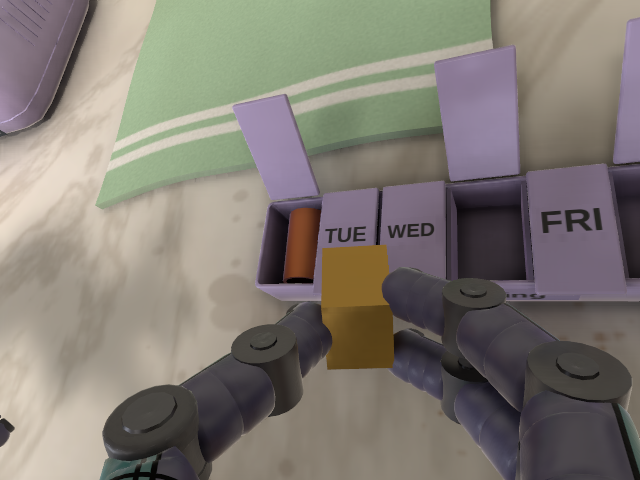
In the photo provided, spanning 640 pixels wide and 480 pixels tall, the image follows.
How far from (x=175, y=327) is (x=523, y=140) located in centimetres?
20.0

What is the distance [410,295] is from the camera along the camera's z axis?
0.265ft

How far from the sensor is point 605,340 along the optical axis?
15.6 cm

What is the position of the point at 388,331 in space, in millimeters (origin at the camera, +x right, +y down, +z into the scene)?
(14, 18, 87)

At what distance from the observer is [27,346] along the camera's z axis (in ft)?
0.909

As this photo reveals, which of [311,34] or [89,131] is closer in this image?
[311,34]

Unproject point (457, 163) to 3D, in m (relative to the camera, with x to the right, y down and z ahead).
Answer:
(0.054, -0.030, 0.169)

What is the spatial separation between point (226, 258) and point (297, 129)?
0.092m

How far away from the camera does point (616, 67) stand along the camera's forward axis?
7.58 inches

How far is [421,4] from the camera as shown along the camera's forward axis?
245mm

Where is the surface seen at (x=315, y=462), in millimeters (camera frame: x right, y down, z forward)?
(-2, 93, 180)

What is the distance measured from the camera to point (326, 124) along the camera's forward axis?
0.239 metres

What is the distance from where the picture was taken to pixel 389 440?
0.172 meters

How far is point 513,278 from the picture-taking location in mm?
174

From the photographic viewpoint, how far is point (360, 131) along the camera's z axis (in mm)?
228

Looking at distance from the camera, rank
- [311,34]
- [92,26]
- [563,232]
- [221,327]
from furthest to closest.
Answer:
1. [92,26]
2. [311,34]
3. [221,327]
4. [563,232]

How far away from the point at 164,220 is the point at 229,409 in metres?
0.223

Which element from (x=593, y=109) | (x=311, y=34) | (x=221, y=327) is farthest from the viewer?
(x=311, y=34)

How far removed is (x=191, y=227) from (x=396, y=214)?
0.136 metres

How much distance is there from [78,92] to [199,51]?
5.27 inches

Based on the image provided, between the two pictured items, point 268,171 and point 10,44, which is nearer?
point 268,171

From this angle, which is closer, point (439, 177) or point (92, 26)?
point (439, 177)

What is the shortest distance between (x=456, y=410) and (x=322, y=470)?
0.122 meters
